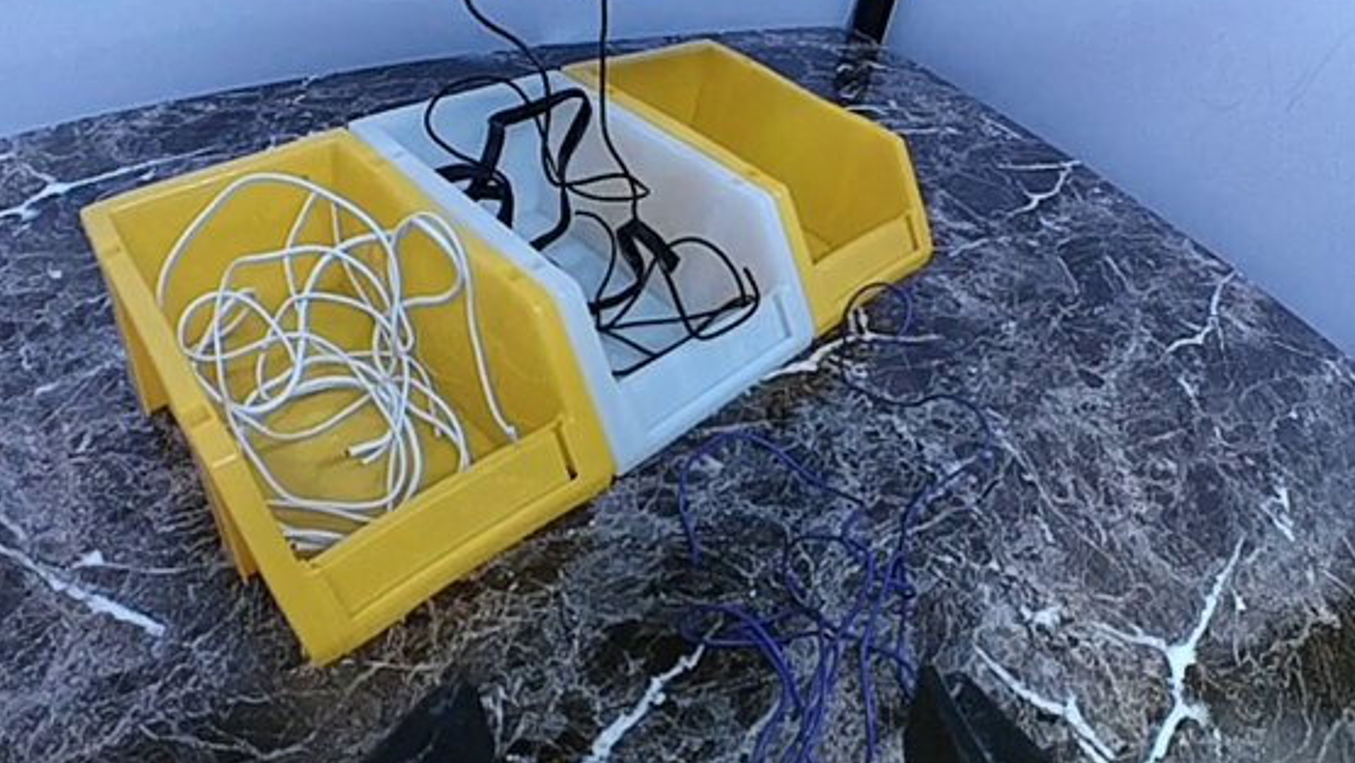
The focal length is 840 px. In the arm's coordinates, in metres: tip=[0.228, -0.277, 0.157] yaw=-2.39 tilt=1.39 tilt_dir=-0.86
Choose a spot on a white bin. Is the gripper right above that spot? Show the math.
White bin: at (698, 198)
Where the gripper would land: below the image
Offset right in the image ≈ 0.021 m
Offset up in the image ≈ 0.275 m
Image right, in the arm's axes = (cos(yaw), sin(yaw)) = (cos(-2.39), sin(-2.39)) = (-0.731, -0.683)
Image up, in the arm's axes = (-sin(yaw), cos(yaw)) = (0.683, -0.731)
Move = offset right × image right + offset up × image up = 0.021 × (-0.731, -0.683) + 0.275 × (0.683, -0.731) = (0.172, -0.215) m
Goal = tip + move = (0.228, -0.277) + (0.172, -0.215) = (0.400, -0.492) m
Distance to move = √(0.172² + (-0.215)²) = 0.275 m
Lined up (within 0.02 m)? 0.275 ≥ 0.02, so no
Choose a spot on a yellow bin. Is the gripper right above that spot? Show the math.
Yellow bin: at (834, 169)
Where the gripper would land: below the image
Offset right in the image ≈ 0.103 m
Offset up in the image ≈ 0.364 m
Image right, in the arm's axes = (cos(yaw), sin(yaw)) = (cos(-2.39), sin(-2.39)) = (-0.731, -0.683)
Image up, in the arm's axes = (-sin(yaw), cos(yaw)) = (0.683, -0.731)
Move = offset right × image right + offset up × image up = 0.103 × (-0.731, -0.683) + 0.364 × (0.683, -0.731) = (0.173, -0.336) m
Goal = tip + move = (0.228, -0.277) + (0.173, -0.336) = (0.401, -0.613) m
Distance to move = √(0.173² + (-0.336)²) = 0.378 m
Lined up (within 0.02 m)? 0.378 ≥ 0.02, so no
